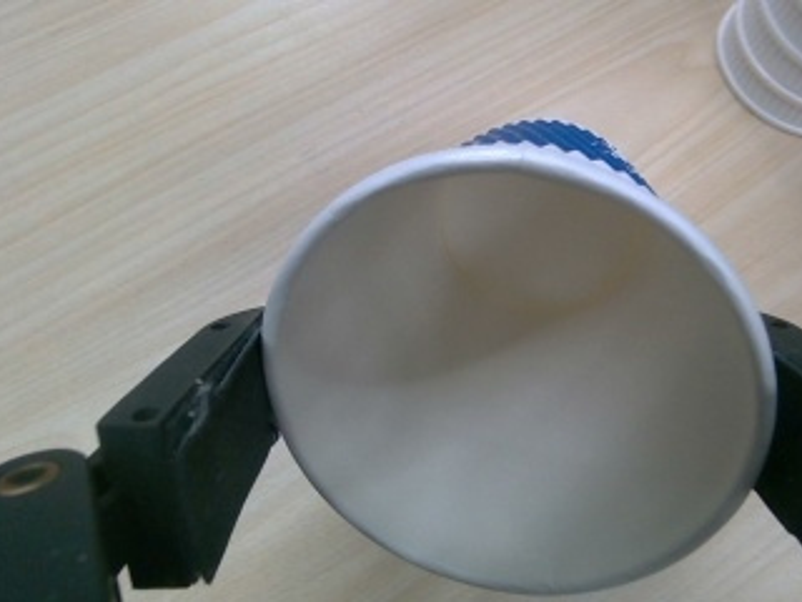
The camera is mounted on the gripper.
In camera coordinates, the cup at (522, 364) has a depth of 11.3 centimeters.
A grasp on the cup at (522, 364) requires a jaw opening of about 6.9 centimeters.
